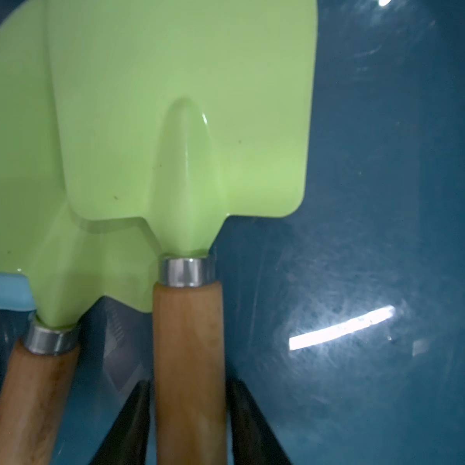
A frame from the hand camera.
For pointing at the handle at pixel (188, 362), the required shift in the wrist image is up.
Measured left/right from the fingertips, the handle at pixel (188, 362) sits 0.2 centimeters left.
